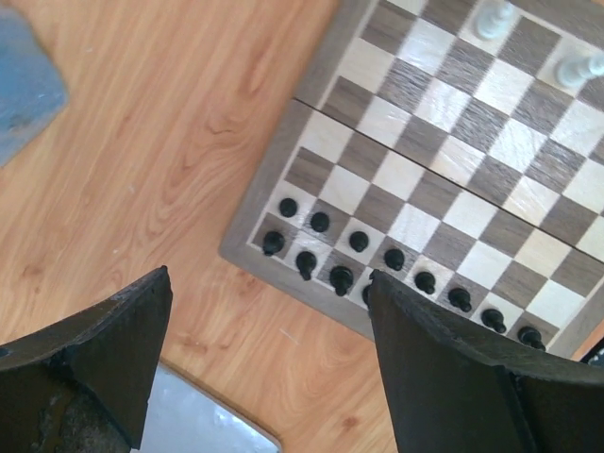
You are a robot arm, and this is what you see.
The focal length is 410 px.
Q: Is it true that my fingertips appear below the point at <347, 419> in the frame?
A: No
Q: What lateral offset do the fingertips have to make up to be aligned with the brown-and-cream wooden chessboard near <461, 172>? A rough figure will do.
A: Right by 14cm
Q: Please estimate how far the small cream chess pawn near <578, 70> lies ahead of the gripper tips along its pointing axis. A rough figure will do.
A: Approx. 16cm
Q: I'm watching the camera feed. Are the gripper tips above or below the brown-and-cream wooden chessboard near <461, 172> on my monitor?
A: Below
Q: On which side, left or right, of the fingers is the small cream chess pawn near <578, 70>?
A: Right
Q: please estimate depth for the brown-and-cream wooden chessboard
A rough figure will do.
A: Approx. 30cm
